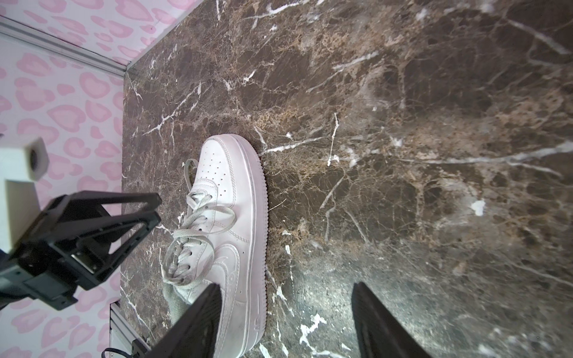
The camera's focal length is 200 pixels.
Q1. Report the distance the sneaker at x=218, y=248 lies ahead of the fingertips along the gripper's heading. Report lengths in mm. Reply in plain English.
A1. Measured along the approach axis, the fingertips are short of the sneaker at x=218, y=248 by 115 millimeters.

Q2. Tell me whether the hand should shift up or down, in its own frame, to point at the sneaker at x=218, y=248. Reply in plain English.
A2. To aim directly at the sneaker at x=218, y=248, the end effector must shift, in its own frame, down.

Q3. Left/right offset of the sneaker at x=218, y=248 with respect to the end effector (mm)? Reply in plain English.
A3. Seen from the wrist camera, the sneaker at x=218, y=248 is offset from the fingertips by 77 millimeters to the left.

